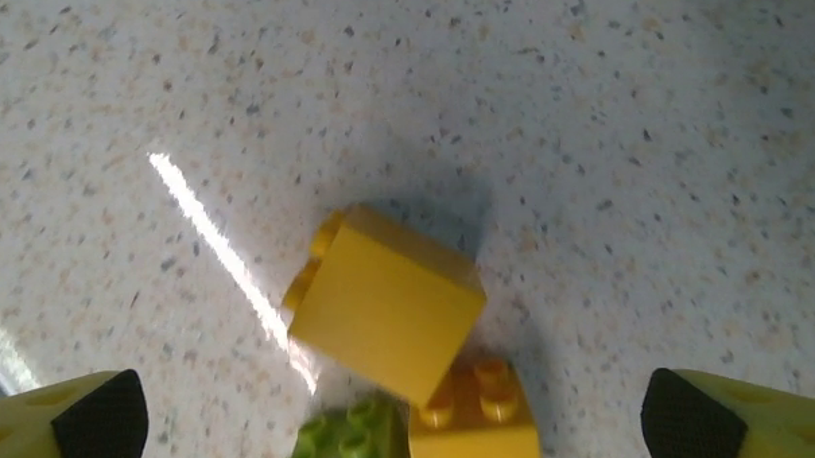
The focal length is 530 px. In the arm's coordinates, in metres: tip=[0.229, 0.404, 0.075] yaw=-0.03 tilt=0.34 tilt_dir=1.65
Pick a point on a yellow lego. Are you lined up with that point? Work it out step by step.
Yellow lego: at (384, 310)
Where the gripper would land: (398, 331)
Gap right in the image ≈ -0.003 m
Gap up in the image ≈ 0.005 m
Image right, in the arm's axes = (cos(yaw), sin(yaw)) = (cos(-0.03), sin(-0.03)) = (1.000, -0.030)
Image up, in the arm's axes = (-sin(yaw), cos(yaw)) = (0.030, 1.000)
Move = gap right × image right + gap up × image up = -0.003 × (1.000, -0.030) + 0.005 × (0.030, 1.000) = (-0.003, 0.005) m
Target = tip + move = (0.229, 0.404) + (-0.003, 0.005) = (0.226, 0.409) m
Length of the move = √((-0.003)² + 0.005²) = 0.006 m
Lined up (within 0.02 m)? 0.006 < 0.02, so yes
